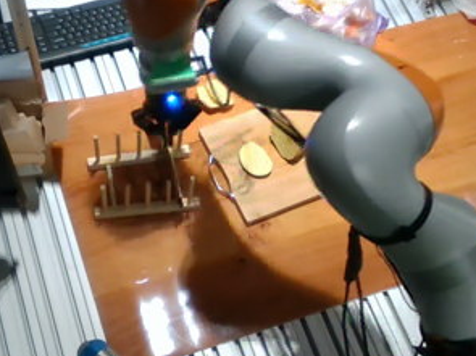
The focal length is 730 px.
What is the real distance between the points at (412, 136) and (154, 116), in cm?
54.5
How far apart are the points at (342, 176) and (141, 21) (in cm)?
41.2
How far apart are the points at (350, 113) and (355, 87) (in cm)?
5.7
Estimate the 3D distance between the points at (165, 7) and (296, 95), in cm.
23.4
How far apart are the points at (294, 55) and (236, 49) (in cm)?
7.8
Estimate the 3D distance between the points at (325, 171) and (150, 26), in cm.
37.6
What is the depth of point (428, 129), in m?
0.916
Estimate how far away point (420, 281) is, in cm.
96.0
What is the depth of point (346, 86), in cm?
95.8
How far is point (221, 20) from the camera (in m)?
0.988
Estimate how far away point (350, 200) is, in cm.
89.6
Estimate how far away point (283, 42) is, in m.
0.954
